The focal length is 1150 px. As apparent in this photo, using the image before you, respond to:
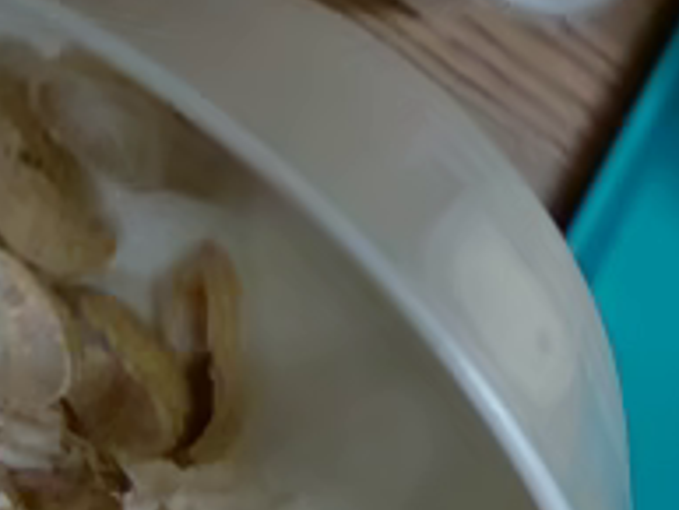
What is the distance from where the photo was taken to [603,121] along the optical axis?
11.94 inches

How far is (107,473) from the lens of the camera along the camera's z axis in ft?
0.440

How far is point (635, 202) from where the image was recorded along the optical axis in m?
0.303

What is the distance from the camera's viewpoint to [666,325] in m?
0.307

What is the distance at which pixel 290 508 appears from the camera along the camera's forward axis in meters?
0.135

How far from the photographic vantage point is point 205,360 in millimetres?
131

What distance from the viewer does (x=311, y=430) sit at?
131 mm

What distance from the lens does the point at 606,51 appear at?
30.2 centimetres
